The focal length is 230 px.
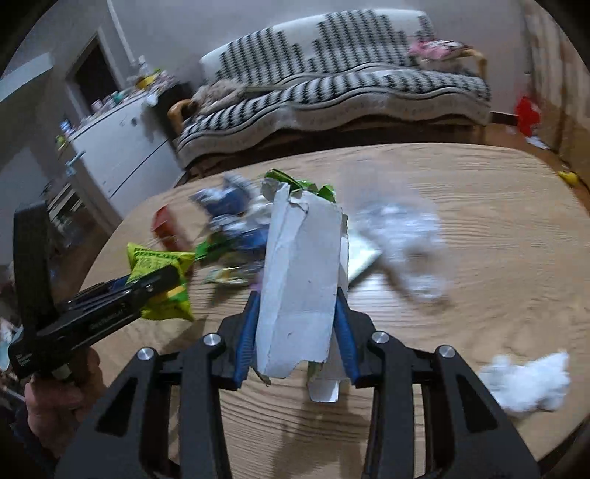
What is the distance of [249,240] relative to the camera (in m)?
0.249

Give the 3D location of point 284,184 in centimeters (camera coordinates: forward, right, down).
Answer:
(11.6, -0.6, -3.0)

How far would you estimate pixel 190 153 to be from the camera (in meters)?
1.051

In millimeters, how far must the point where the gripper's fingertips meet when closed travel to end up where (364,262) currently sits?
116

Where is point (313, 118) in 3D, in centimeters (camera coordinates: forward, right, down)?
(86.2, 7.5, -52.5)

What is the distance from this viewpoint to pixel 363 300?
21.1 cm

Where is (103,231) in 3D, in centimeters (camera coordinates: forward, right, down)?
(99.0, -115.6, -5.8)

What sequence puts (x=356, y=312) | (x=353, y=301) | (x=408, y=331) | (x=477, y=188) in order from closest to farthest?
(x=356, y=312)
(x=408, y=331)
(x=353, y=301)
(x=477, y=188)

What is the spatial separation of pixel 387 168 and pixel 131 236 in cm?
59.1

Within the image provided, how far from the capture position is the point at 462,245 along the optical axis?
0.212 m

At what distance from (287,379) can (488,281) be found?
0.228 m

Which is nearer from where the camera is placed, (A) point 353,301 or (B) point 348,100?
(A) point 353,301

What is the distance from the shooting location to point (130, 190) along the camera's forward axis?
3.753 ft

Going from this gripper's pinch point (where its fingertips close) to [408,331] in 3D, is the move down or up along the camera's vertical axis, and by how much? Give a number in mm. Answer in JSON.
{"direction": "down", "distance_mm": 46}

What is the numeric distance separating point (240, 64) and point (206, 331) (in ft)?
5.200

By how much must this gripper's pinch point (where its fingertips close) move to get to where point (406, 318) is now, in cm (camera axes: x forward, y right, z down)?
(5.6, 10.2, 3.6)

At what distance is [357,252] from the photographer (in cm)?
23.3

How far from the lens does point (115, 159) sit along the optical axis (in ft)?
3.313

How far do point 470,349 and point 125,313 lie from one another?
27.5cm

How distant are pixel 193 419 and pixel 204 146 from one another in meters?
1.196

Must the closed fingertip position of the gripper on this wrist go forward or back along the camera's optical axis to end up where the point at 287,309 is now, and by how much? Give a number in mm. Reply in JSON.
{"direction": "back", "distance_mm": 33}

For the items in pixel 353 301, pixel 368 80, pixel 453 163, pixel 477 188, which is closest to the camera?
pixel 353 301

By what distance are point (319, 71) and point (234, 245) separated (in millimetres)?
1336

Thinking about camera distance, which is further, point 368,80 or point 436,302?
point 368,80

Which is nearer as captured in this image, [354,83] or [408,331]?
[408,331]

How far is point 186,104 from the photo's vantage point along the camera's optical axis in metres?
1.031

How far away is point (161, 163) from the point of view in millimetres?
1424
